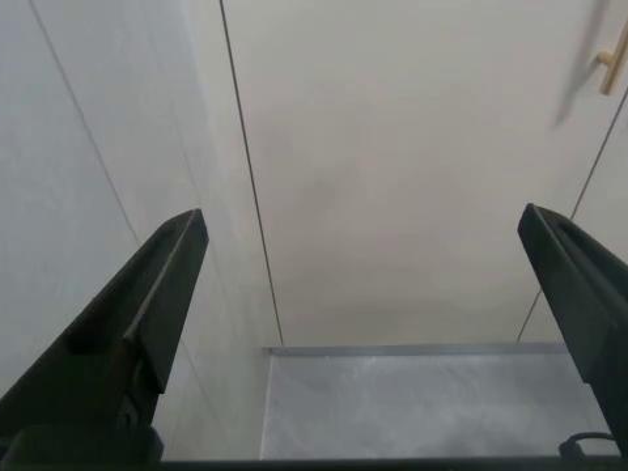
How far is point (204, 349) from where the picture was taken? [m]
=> 0.455 meters
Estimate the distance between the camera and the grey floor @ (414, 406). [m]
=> 0.711 meters
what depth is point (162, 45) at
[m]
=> 0.367 meters
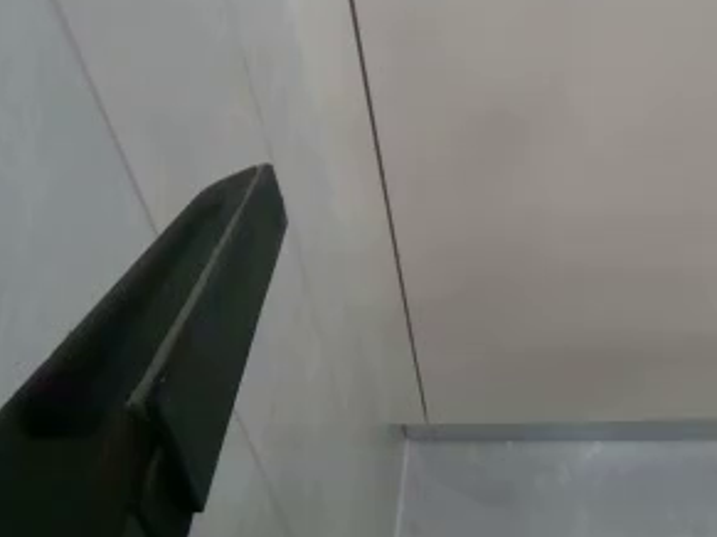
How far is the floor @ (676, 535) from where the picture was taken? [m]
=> 0.692 meters
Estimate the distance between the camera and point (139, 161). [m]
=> 0.318 meters
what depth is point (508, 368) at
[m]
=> 0.712 meters
